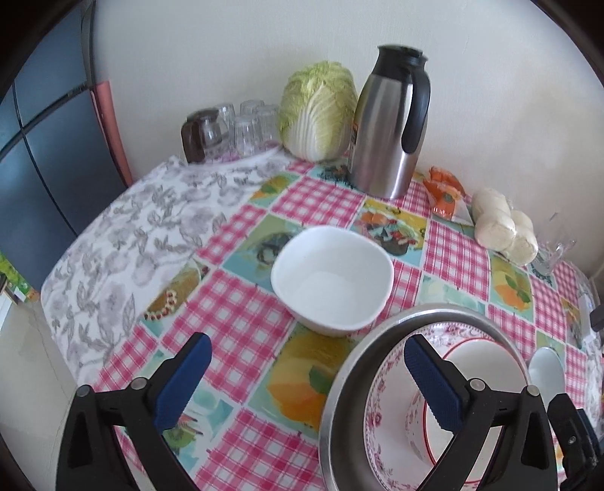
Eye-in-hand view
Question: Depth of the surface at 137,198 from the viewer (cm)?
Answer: Close to 38.9cm.

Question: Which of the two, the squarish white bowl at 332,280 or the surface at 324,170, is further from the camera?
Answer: The surface at 324,170, it's more distant.

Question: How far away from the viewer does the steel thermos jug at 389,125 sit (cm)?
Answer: That's 28.9cm.

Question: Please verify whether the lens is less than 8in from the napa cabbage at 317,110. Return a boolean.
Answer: False

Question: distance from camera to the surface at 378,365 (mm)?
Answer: Looks like 172mm.

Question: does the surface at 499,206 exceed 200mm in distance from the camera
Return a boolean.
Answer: True

